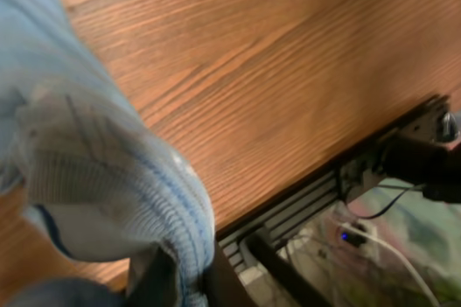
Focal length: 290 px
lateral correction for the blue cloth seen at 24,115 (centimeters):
13.2 to the left
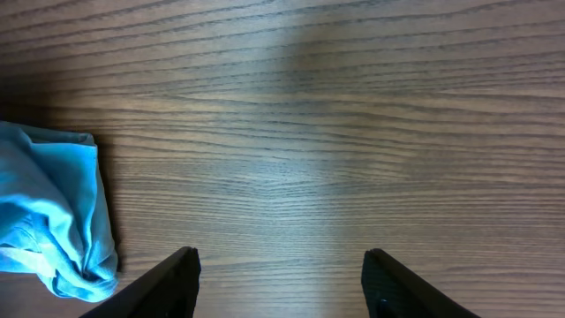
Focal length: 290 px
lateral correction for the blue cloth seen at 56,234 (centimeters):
17.4 to the left
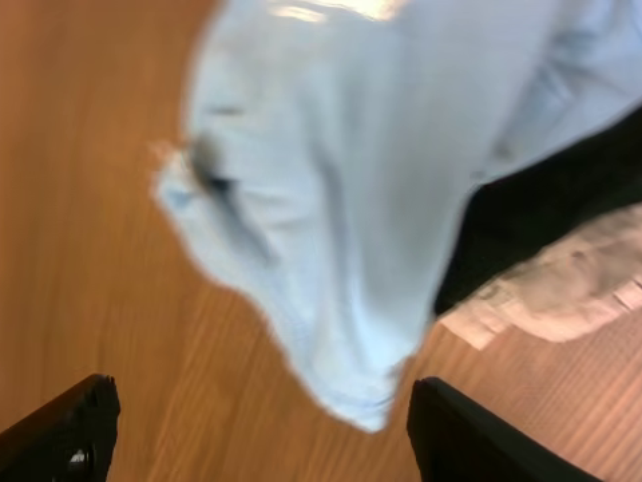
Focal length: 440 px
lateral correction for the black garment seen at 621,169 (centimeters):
21.5 to the right
